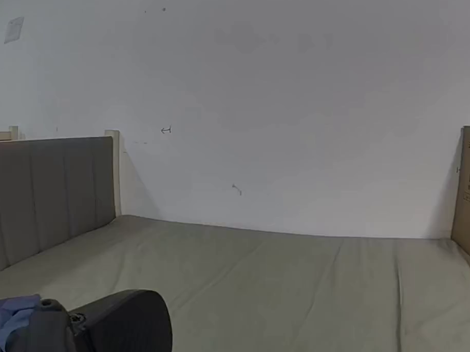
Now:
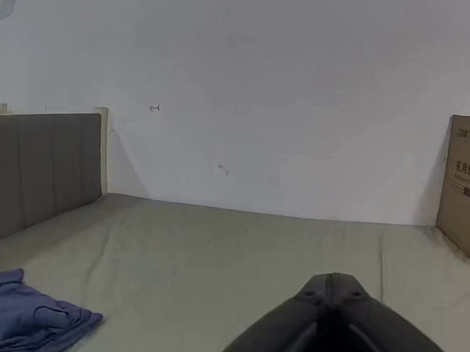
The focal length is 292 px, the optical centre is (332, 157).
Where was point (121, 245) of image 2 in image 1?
[138, 268]
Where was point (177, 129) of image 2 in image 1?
[190, 150]
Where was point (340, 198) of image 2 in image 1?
[354, 215]
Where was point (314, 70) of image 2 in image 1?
[324, 88]
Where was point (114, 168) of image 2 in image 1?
[127, 190]
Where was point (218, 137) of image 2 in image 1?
[230, 157]
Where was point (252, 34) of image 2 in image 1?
[261, 53]
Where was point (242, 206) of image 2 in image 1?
[257, 225]
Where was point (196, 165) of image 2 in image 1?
[209, 186]
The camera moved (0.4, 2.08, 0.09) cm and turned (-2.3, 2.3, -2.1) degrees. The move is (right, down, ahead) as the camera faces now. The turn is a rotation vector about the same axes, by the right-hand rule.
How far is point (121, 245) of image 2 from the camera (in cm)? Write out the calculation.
Same point in image 1: (138, 268)
Lens distortion: too large to triangulate
Depth by eye ≈ 66.0 cm
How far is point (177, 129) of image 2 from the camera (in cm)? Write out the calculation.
Same point in image 1: (190, 150)
Lens distortion: too large to triangulate
Depth by eye ≈ 108.5 cm
